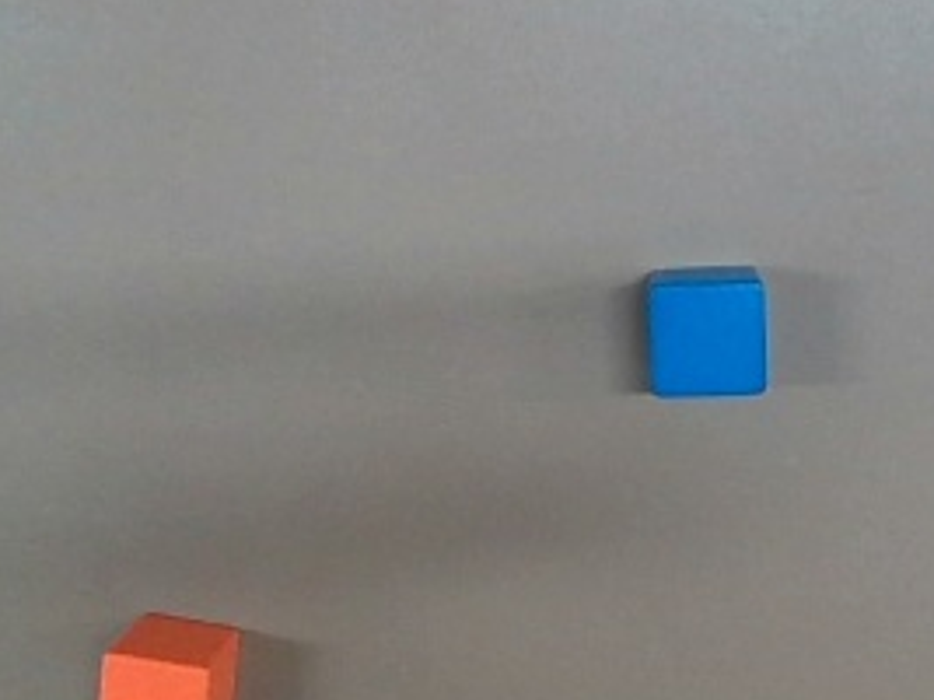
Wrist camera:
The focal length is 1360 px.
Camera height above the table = 61.8 centimeters
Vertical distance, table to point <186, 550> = 0.0 centimeters
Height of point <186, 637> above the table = 1.8 centimeters
